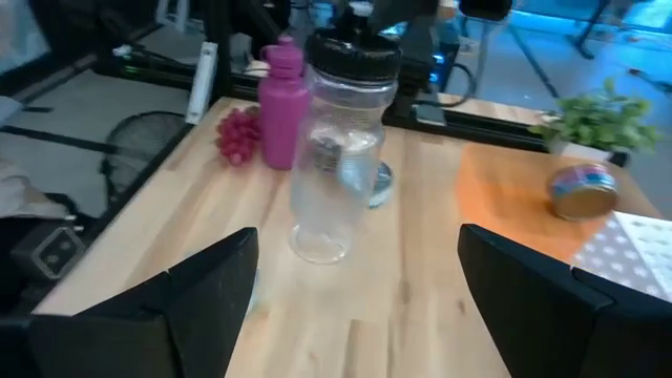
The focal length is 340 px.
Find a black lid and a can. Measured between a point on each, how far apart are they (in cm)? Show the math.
Black lid: at (353, 54), depth ~ 22.0 cm
Can: at (582, 188), depth ~ 48.2 cm
Difference across the image ~ 35.2 cm
Depth difference = 48.2 - 22.0 = 26.2 cm
Straight-line distance = sqrt(difference across the image**2 + depth difference**2) = sqrt(35.2**2 + 26.2**2) = 43.9 cm
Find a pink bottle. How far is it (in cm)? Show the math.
Location: (284, 92)
Edge pixels: (284, 36), (284, 169)
Size in the image = 169 - 36 = 133 px
Actual size ~ 19.5 cm
Depth = focal length * actual size / size in the image = 340 * 19.5 / 133 = 49.8 cm
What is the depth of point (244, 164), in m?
0.544
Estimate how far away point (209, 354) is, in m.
0.073
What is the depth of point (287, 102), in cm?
46.5
